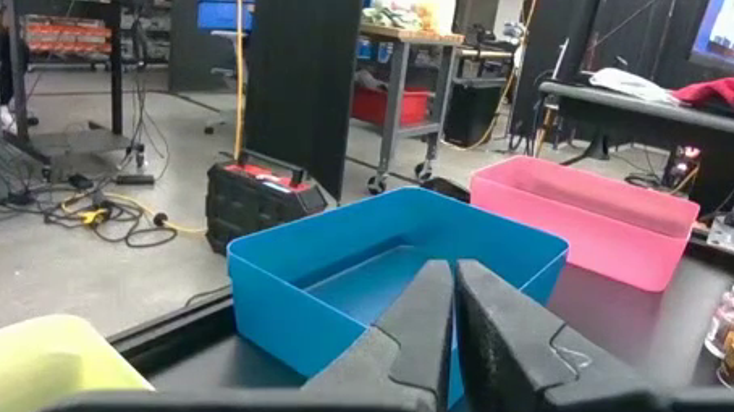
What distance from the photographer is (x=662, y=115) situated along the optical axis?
99.9cm

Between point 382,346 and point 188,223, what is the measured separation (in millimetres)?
2724

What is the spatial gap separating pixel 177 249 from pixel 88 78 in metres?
2.940

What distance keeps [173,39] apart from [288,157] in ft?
7.471

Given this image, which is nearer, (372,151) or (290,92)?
(290,92)

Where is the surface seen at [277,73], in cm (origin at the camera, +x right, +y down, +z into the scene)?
(-54.8, -82.3, 327.3)

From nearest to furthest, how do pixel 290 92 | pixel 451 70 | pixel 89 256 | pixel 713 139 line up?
pixel 713 139 → pixel 89 256 → pixel 290 92 → pixel 451 70

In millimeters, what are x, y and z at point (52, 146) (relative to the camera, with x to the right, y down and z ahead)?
(-1820, -350, 3163)

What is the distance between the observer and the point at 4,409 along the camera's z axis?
280 mm

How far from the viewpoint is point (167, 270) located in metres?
2.201

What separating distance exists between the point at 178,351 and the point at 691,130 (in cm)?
99.8

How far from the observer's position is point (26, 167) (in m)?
2.929

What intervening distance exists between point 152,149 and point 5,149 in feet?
3.178

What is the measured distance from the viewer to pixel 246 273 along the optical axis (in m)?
0.373

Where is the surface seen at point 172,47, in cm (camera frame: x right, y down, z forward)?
(-176.3, -144.6, 485.7)

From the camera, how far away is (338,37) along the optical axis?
282.3 centimetres

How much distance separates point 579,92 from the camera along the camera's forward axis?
1.089 metres

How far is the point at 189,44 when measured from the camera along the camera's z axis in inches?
188.60

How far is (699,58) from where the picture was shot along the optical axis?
0.983m

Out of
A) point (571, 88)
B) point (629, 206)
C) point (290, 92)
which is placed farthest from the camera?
point (290, 92)

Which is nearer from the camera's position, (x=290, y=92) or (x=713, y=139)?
(x=713, y=139)

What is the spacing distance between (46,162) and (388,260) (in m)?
3.001
